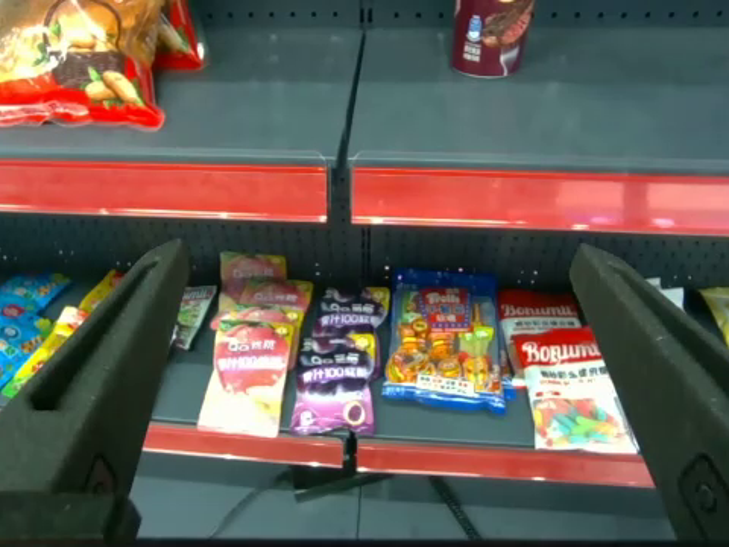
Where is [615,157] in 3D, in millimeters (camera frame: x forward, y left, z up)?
(349, -174, 80)

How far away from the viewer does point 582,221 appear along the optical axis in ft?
1.146

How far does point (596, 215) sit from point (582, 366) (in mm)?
373

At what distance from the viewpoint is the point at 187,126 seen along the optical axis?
0.394 meters

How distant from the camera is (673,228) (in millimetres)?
347

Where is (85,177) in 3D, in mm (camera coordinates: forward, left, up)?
(371, 214, 74)

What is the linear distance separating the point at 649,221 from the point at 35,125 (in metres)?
0.486

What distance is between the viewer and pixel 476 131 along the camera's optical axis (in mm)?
378

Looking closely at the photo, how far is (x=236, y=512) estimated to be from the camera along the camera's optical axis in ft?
3.048

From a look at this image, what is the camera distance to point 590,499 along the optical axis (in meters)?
0.933

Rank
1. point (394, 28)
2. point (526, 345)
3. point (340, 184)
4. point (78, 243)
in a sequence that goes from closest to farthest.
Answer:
1. point (340, 184)
2. point (394, 28)
3. point (526, 345)
4. point (78, 243)

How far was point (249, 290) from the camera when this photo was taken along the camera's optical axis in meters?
0.760

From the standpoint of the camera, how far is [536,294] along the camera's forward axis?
2.594 ft

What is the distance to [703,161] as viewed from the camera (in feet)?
1.128

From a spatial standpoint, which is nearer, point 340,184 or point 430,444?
point 340,184

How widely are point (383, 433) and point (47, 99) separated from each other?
50.9 cm

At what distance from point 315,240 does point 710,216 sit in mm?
528

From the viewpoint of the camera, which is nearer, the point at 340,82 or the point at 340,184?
the point at 340,184

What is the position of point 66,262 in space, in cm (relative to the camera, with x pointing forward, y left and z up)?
(87.8, 54.5, 2.0)

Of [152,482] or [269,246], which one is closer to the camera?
[269,246]

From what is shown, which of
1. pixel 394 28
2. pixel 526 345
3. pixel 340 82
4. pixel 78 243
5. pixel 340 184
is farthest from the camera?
pixel 78 243

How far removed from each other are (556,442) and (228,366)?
1.441ft

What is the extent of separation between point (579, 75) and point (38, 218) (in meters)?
0.829
